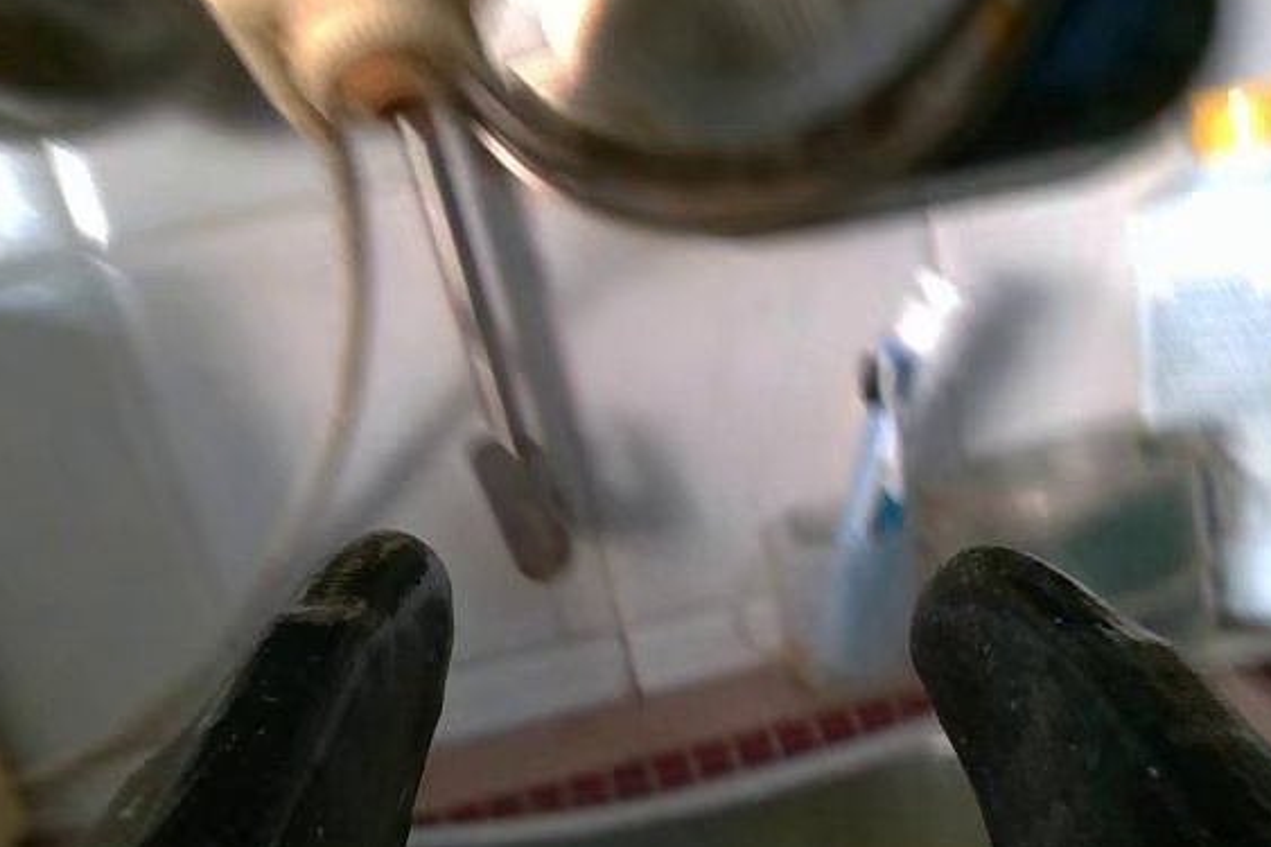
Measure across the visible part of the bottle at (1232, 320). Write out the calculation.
True size ≈ 22.7 cm
Edge pixels: (1232, 89), (1232, 617)
Size in the image = 617 − 89 = 528 px
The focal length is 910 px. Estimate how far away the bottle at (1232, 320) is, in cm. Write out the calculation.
Depth = focal length × true size / size in the image = 910 × 22.7 / 528 = 39.1 cm
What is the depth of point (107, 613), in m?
0.445
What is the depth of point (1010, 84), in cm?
37.1
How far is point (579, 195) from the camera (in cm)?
39.2
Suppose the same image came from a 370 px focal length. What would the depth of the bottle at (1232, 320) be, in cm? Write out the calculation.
Depth = focal length × true size / size in the image = 370 × 22.7 / 528 = 15.9 cm
